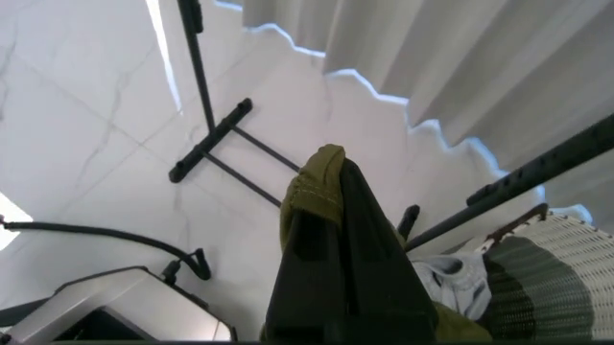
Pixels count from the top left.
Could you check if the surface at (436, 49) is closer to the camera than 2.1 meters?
Yes
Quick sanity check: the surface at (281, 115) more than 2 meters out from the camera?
No
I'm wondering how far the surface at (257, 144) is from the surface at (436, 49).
Around 0.69 meters.
